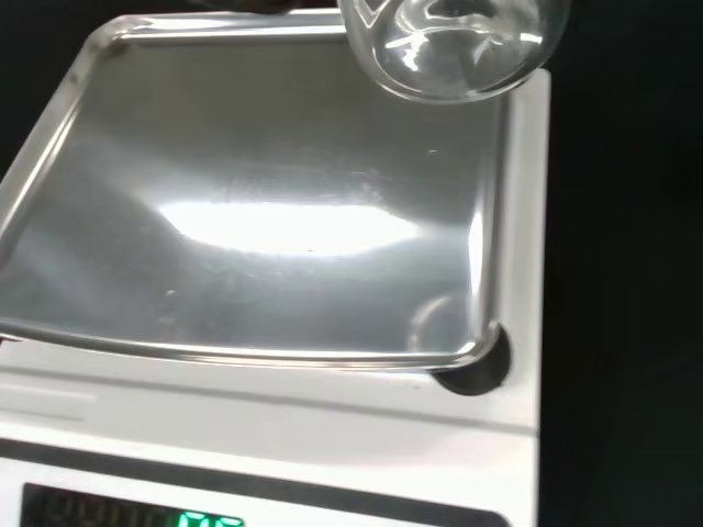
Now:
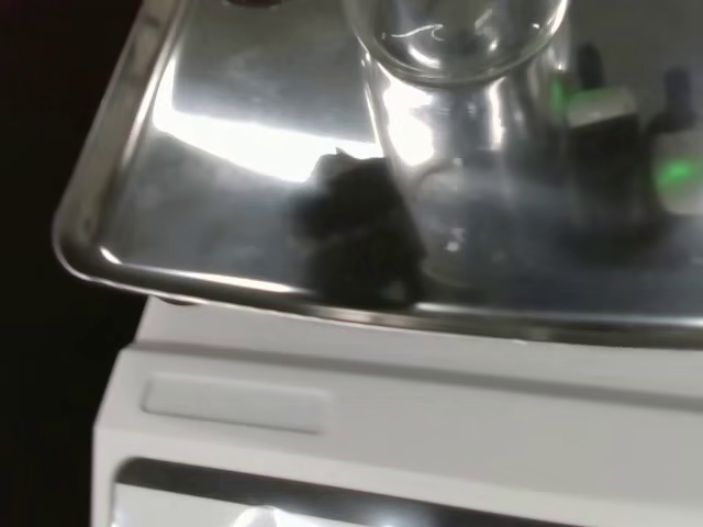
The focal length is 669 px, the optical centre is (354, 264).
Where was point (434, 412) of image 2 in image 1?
[158, 408]
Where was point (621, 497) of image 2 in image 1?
[249, 455]
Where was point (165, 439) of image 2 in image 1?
out of view
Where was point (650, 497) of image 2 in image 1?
[265, 455]
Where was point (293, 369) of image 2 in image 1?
[80, 383]
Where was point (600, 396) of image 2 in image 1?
[253, 399]
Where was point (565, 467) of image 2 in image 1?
[223, 439]
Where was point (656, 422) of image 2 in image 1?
[279, 413]
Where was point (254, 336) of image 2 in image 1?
[60, 363]
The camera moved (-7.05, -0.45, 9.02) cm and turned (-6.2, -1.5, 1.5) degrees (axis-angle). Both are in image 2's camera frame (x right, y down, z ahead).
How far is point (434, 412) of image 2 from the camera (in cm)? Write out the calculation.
Same point in image 1: (158, 408)
Lens distortion: small
With the camera's turn undone = (158, 408) rotated by (6.2, 1.5, -1.5) degrees = (183, 338)
Disparity in x = 183 − 434 = -251 px
Pixels from centre = 183 − 354 = -171 px
Depth = (focal length × move right − pixels from centre × move ahead) / disparity = (669 × (-7.05) − (-171) × 9.02) / (-251) = (-4716.45 − (-1542.42)) / (-251) = -3174.03 / (-251) = 12.6 cm
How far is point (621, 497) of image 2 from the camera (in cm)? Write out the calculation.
Same point in image 1: (249, 455)
Lens distortion: small
With the camera's turn undone = (249, 455) rotated by (6.2, 1.5, -1.5) degrees = (273, 381)
Disparity in x = 273 − 621 = -348 px
Pixels from centre = 273 − 354 = -81 px
Depth = (focal length × move right − pixels from centre × move ahead) / disparity = (669 × (-7.05) − (-81) × 9.02) / (-348) = (-4716.45 − (-730.62)) / (-348) = -3985.83 / (-348) = 11.5 cm
